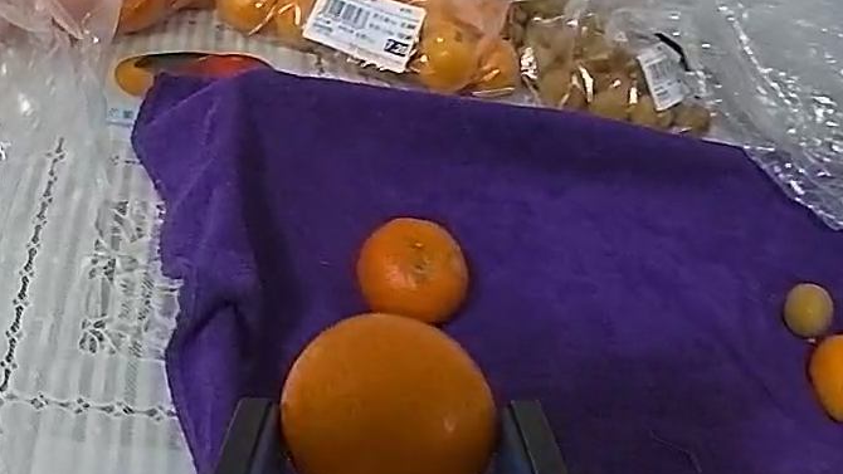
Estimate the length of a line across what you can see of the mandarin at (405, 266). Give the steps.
Actual size ≈ 4.2 cm
Edges: (359, 256), (470, 282)
Apparent size = √((470 - 359)² + (282 - 256)²) = 114 px
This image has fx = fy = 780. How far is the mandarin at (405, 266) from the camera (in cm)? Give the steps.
Distance from the camera = focal length × actual size / apparent size = 780 × 4.2 / 114 = 28.7 cm
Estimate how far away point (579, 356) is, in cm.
30.4
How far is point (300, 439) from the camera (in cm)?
11.2
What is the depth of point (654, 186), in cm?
38.7
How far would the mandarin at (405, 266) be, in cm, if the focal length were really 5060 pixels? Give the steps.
Distance from the camera = focal length × actual size / apparent size = 5060 × 4.2 / 114 = 186.4 cm
